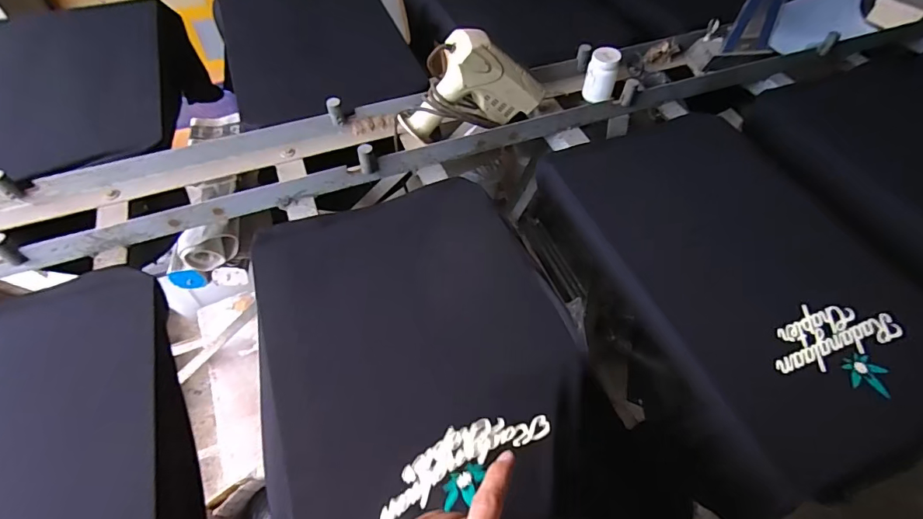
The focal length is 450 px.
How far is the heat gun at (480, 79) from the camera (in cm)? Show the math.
Edges: (505, 53), (424, 143)
Real size ≈ 23.2 cm
Size in pixels = √((505 - 424)² + (143 - 53)²) = 121 px
Distance from the camera = focal length · real size / size in pixels = 450 · 23.2 / 121 = 86.3 cm
